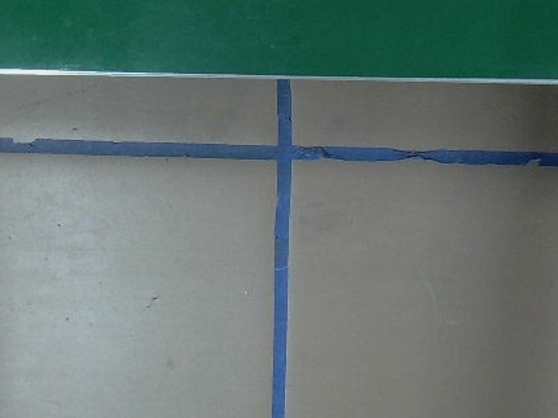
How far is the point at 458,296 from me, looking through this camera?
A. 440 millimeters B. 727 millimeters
A. 440 millimeters

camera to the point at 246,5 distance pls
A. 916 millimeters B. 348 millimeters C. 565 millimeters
B. 348 millimeters

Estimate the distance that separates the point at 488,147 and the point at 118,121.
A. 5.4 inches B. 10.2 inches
B. 10.2 inches

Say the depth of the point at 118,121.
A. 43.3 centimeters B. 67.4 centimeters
A. 43.3 centimeters

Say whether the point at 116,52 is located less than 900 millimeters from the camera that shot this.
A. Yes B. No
A. Yes

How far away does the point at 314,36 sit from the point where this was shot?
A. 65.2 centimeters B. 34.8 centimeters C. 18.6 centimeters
B. 34.8 centimeters

